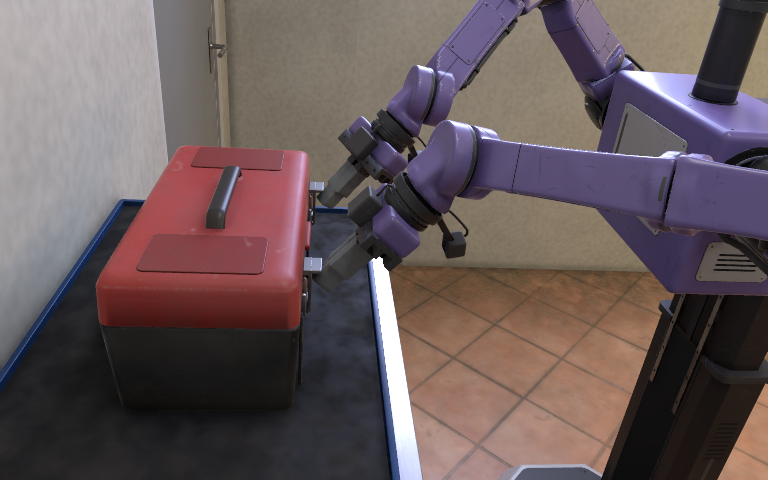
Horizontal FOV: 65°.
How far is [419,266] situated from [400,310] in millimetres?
384

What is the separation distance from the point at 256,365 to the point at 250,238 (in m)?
0.143

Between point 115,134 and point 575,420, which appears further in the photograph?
point 575,420

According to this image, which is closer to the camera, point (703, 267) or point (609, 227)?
point (703, 267)

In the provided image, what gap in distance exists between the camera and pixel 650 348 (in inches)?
49.46

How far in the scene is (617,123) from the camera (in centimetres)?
103.6

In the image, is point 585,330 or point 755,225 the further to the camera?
point 585,330

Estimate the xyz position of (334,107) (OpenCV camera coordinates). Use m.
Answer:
(-0.203, -0.544, 2.498)

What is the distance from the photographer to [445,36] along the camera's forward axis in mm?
2396

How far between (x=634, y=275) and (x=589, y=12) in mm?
2208

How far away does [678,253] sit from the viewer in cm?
85.0

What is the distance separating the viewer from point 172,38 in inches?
61.68

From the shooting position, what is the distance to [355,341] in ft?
2.744

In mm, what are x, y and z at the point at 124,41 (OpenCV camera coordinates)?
(-485, -371, 1139)

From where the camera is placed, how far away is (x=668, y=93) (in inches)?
36.10

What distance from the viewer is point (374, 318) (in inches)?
34.30

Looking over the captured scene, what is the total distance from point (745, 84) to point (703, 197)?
8.377 ft

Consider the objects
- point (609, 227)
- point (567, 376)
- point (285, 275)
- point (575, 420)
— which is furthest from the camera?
point (609, 227)

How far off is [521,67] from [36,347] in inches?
84.63

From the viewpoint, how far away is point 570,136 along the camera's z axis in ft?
8.678

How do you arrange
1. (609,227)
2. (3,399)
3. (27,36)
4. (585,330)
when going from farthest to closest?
(609,227) > (585,330) > (27,36) > (3,399)

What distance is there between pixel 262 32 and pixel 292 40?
116 millimetres

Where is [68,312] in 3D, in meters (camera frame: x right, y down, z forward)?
(-0.436, 0.100, 0.841)
